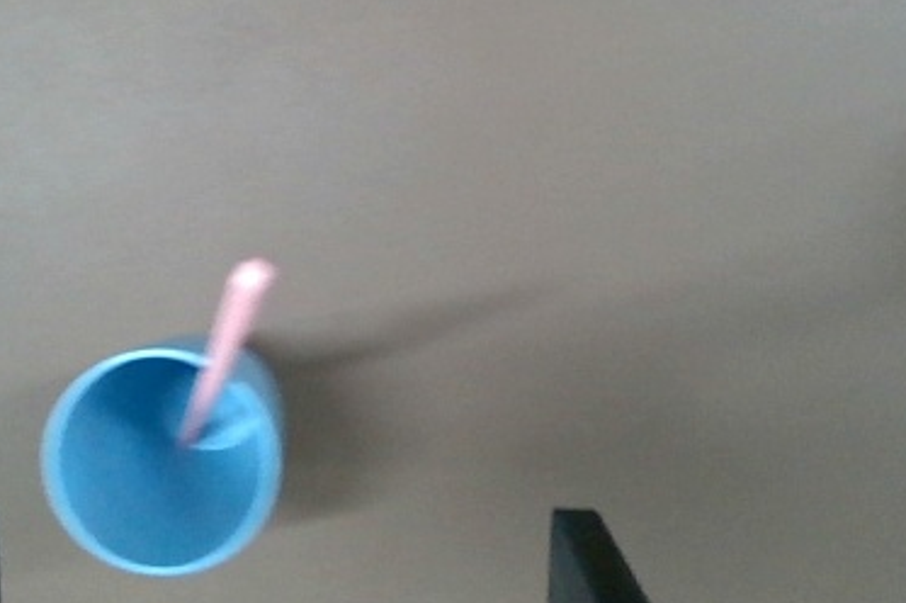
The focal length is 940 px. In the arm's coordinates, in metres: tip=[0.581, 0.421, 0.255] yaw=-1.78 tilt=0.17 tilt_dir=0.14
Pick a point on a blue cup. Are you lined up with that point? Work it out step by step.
Blue cup: at (163, 506)
Where the gripper would land: (350, 343)
Error right in the image ≈ -0.071 m
Error up in the image ≈ -0.056 m
Image right, in the arm's axes = (cos(yaw), sin(yaw)) = (cos(-1.78), sin(-1.78)) = (-0.208, -0.978)
Image up, in the arm's axes = (-sin(yaw), cos(yaw)) = (0.978, -0.208)
Move = error right × image right + error up × image up = -0.071 × (-0.208, -0.978) + (-0.056) × (0.978, -0.208) = (-0.040, 0.081) m
Target = tip + move = (0.581, 0.421) + (-0.040, 0.081) = (0.541, 0.502) m
Length of the move = √((-0.040)² + 0.081²) = 0.090 m
Lined up (within 0.02 m)? 0.090 ≥ 0.02, so no
